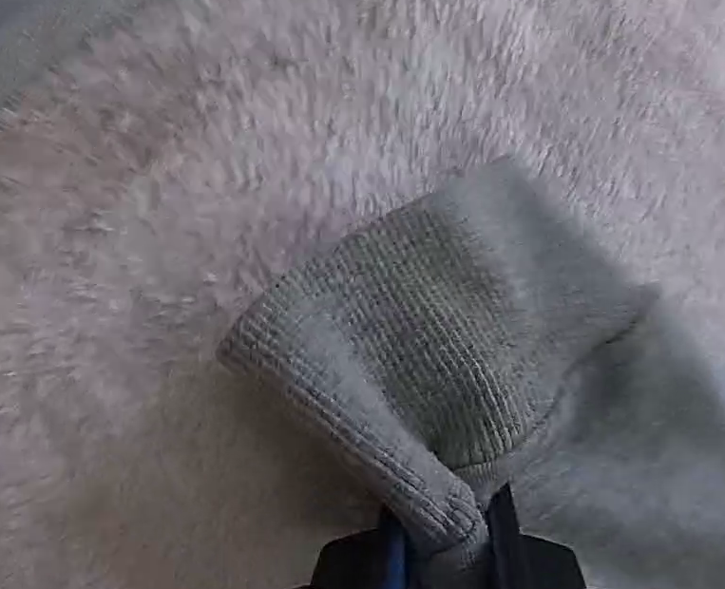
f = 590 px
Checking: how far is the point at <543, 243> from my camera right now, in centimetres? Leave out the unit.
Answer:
13.7
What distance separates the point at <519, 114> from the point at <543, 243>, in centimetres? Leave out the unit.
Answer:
4.2
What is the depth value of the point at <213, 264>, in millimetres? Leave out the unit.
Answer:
129
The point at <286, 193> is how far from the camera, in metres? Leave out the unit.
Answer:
0.136
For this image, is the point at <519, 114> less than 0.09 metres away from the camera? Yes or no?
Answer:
No.
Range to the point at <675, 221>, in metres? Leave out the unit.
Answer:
0.157
